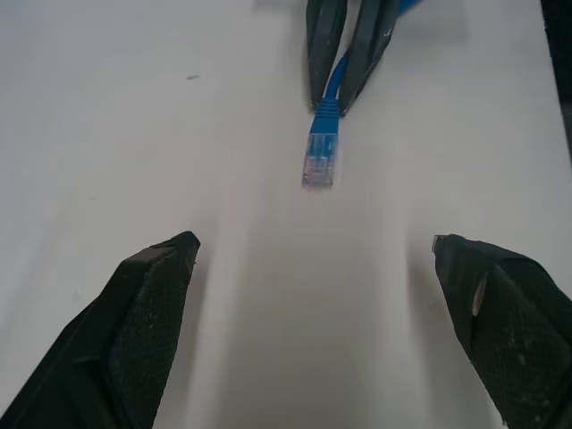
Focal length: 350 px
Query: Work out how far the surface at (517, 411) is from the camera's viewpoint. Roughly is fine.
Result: ~7 centimeters
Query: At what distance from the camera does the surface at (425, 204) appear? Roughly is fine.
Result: ~13 centimeters
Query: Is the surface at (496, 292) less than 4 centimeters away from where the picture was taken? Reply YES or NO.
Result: NO
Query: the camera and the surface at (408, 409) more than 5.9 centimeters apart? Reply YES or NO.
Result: YES
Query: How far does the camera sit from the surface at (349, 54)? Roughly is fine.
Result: ~15 centimeters
